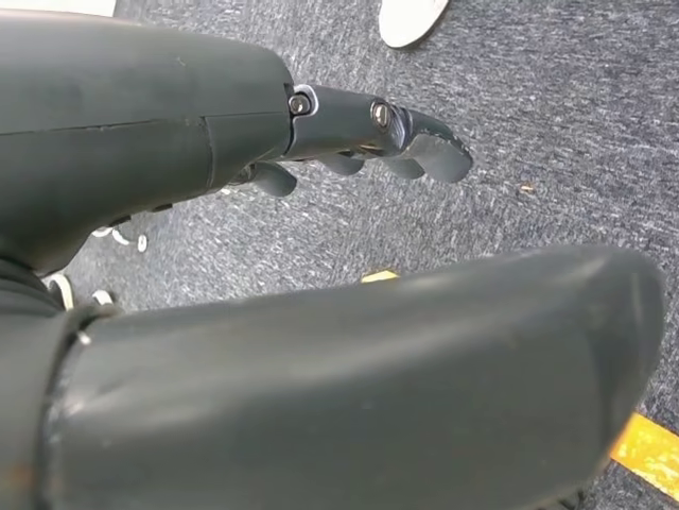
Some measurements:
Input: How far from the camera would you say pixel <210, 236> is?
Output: Approx. 101.5 centimetres.
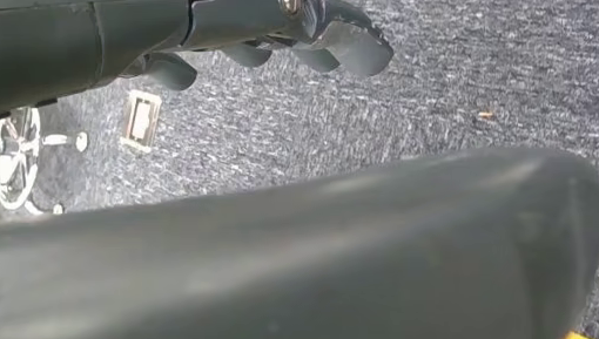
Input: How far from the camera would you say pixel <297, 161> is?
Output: Approx. 72.6 centimetres.
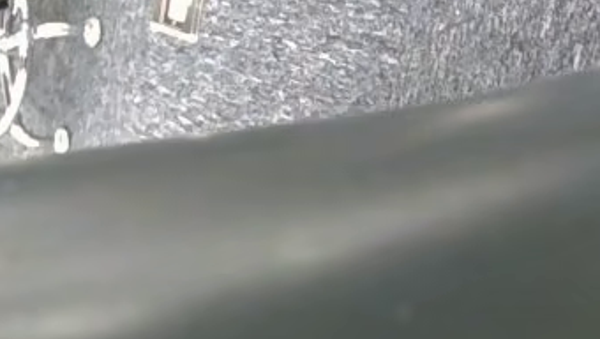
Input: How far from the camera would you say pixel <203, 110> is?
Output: Approx. 98.1 centimetres.
